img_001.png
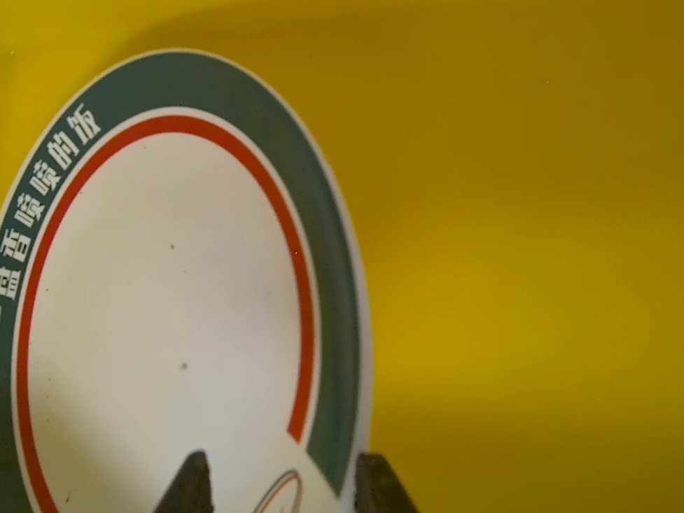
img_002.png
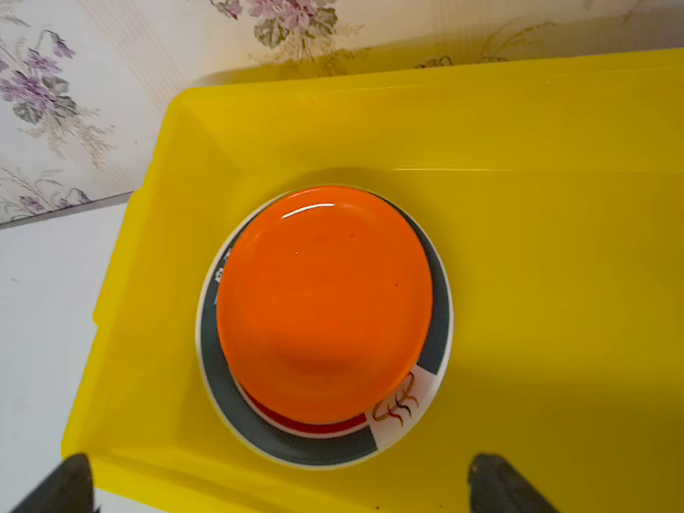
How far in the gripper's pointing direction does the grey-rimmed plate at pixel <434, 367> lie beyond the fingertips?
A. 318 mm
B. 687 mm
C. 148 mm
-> C. 148 mm
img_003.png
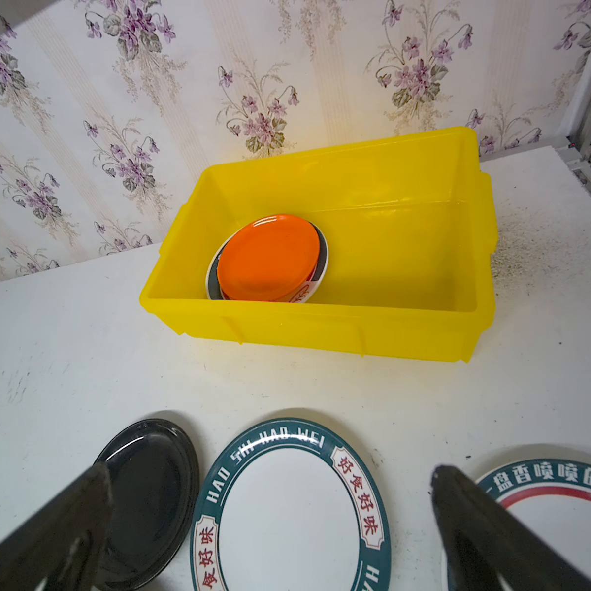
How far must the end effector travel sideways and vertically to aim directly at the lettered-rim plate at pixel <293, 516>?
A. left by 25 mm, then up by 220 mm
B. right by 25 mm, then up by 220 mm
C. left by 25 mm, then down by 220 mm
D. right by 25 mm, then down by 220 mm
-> D. right by 25 mm, then down by 220 mm
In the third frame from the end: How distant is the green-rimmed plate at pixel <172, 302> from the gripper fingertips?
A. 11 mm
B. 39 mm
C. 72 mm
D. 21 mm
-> C. 72 mm
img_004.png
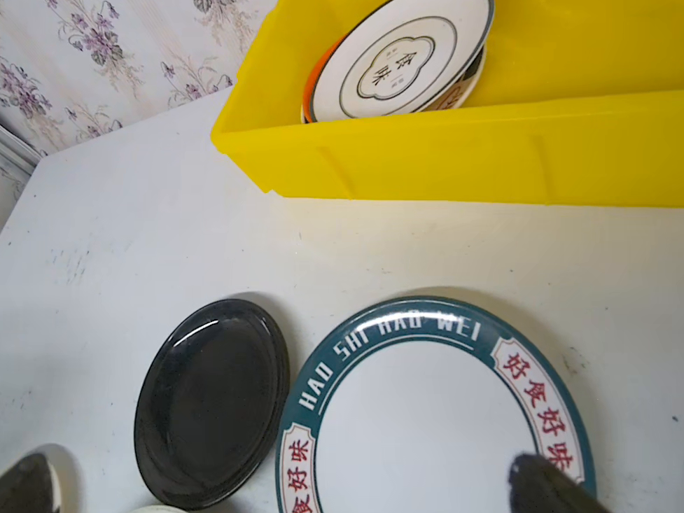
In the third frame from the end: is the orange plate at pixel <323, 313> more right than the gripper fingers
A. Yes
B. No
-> A. Yes
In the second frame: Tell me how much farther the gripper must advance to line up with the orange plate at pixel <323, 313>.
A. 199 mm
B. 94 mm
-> A. 199 mm
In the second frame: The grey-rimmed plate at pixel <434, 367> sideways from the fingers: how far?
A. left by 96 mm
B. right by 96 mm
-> B. right by 96 mm
